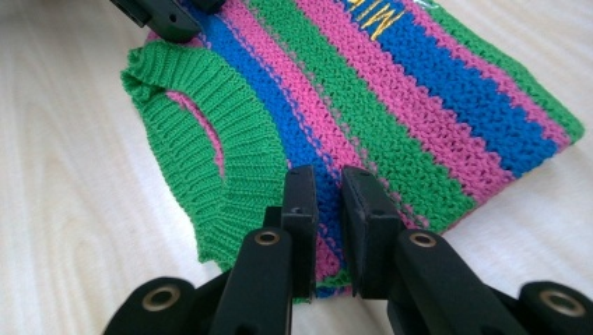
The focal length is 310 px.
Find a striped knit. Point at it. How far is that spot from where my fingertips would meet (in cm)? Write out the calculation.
Where the fingertips would meet: at (320, 185), depth ≈ 11.2 cm
Striped knit: at (330, 84), depth ≈ 10.5 cm
Forward = object depth − fingertip depth = 10.5 − 11.2 = -0.7 cm
Right of the fingertips ≈ 0.3 cm
Down from the fingertips ≈ -3.5 cm
Total distance = √(forward² + right² + down²) = √((-0.7)² + 0.3² + (-3.5)²) = 3.6 cm
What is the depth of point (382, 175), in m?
0.091
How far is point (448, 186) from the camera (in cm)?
8.5
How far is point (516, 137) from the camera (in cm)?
8.1
